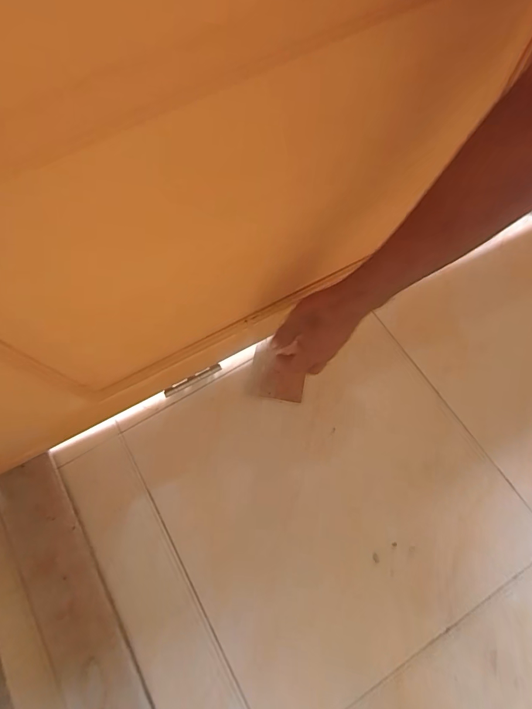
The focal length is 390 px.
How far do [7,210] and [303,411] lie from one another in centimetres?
50.9

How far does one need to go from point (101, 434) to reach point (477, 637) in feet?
2.121

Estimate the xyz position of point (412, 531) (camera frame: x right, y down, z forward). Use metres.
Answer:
(0.226, 0.273, 0.607)

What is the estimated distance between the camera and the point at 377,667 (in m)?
0.540

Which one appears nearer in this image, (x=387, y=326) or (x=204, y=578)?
(x=204, y=578)

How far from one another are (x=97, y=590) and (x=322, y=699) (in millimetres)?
345

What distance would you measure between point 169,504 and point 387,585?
0.350m

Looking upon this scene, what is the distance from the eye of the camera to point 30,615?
22.05 inches

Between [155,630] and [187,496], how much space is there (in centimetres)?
18.1

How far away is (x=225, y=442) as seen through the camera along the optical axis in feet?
2.169

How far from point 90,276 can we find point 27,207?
0.103 meters

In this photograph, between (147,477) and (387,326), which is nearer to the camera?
(147,477)

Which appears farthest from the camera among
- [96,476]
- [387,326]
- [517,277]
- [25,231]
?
[517,277]

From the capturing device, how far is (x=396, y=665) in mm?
541

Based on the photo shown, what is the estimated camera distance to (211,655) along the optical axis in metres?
0.547

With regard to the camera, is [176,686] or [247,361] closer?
[176,686]

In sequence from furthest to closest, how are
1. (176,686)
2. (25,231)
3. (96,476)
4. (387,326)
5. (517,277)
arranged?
(517,277), (387,326), (96,476), (176,686), (25,231)

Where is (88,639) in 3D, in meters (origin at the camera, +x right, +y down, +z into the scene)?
(-0.249, 0.400, 0.553)

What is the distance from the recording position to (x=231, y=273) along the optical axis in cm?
47.6

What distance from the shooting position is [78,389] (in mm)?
525

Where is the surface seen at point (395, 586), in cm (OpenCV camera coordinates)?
(18.9, 34.0, 57.6)

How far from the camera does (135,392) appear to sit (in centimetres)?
61.8

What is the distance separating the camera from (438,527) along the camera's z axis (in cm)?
61.0
